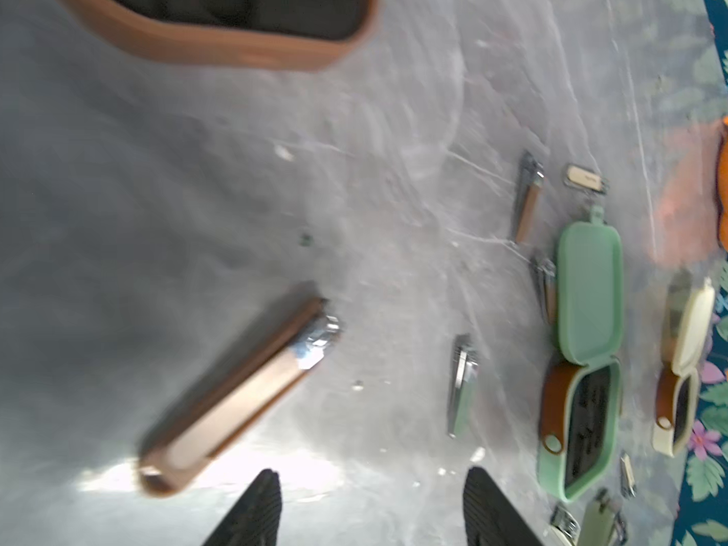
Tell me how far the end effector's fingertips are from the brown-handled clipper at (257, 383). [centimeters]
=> 5.9 cm, roughly.
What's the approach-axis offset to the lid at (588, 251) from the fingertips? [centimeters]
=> 21.6 cm more.
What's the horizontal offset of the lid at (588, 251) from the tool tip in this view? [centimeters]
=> About 18.1 cm right.
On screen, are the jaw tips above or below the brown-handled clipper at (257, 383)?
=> The jaw tips appear below the brown-handled clipper at (257, 383) in the camera image.
